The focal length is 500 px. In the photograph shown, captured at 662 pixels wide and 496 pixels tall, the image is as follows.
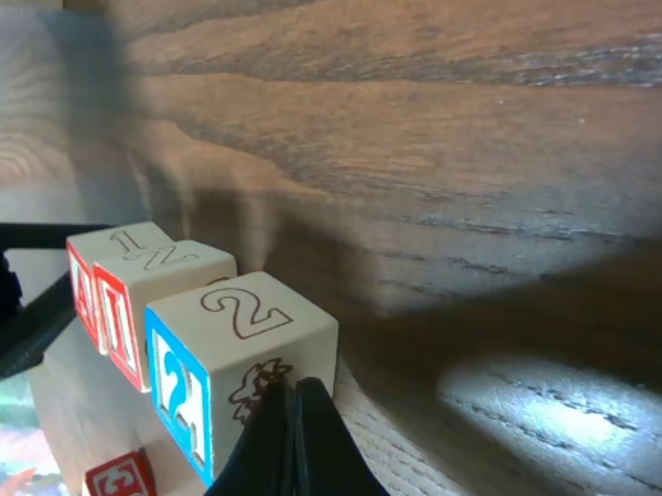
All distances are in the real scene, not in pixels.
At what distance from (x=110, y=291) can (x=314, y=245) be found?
2.30 inches

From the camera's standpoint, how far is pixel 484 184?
0.226 feet

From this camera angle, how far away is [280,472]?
6.8 cm

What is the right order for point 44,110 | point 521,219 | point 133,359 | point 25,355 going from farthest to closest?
point 44,110 > point 25,355 > point 133,359 > point 521,219

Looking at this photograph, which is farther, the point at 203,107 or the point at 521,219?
the point at 203,107

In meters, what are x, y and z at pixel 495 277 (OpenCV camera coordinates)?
(0.023, 0.004, 0.071)

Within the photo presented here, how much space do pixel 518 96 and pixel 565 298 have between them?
26 millimetres

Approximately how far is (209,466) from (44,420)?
2.560ft

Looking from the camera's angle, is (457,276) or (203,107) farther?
(203,107)

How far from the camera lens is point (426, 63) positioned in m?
0.07

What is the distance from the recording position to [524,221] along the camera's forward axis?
0.07 metres

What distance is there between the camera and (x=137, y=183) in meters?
0.17

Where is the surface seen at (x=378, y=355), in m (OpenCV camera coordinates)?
(0.009, 0.020, 0.093)

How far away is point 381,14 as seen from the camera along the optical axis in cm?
7.5

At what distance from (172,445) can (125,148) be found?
12.9cm

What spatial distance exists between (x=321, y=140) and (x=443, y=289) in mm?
35

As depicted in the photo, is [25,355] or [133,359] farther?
[25,355]

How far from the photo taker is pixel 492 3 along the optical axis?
62mm

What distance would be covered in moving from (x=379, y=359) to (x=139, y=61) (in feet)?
0.40

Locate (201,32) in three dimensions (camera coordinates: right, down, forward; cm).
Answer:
(-3.2, -5.3, 11.7)

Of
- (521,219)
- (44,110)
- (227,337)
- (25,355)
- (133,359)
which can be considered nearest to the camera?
(521,219)

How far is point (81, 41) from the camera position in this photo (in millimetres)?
193

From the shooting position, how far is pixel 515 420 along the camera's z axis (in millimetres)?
74
